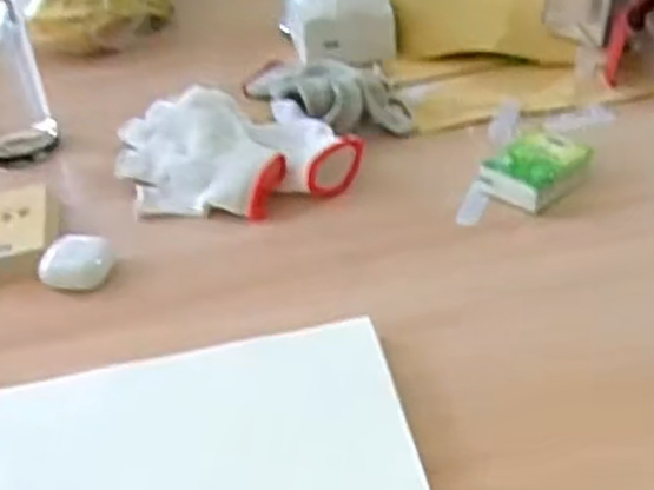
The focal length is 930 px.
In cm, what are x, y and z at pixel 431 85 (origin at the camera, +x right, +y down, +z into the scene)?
(9.8, -14.9, 86.7)

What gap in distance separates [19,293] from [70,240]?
0.053m

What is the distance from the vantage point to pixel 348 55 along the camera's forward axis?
0.899m

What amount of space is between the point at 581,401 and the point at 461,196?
0.216 m

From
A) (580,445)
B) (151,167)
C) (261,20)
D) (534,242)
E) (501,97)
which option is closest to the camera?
(580,445)

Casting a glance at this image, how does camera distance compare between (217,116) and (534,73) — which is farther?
(534,73)

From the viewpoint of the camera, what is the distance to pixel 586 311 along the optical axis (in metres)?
0.621

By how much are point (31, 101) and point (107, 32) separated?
207 mm

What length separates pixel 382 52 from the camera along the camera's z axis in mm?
904

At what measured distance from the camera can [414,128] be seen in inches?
32.09

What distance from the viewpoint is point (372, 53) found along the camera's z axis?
0.901 meters

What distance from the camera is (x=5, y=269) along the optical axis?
67.6 centimetres

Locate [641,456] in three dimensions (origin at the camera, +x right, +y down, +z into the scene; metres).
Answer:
(0.176, 0.118, 0.518)

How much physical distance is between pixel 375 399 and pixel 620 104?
41.5cm

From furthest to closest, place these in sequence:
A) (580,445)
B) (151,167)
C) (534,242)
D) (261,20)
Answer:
(261,20)
(151,167)
(534,242)
(580,445)

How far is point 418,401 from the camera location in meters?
0.564

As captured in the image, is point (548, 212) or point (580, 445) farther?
point (548, 212)

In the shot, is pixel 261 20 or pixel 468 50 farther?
pixel 261 20

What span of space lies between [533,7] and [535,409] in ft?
1.729

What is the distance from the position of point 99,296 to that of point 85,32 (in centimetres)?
40.7

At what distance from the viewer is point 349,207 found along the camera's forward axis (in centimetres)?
72.7

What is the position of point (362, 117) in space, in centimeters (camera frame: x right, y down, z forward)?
(3.0, -11.0, 80.2)

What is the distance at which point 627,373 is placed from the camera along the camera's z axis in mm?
572
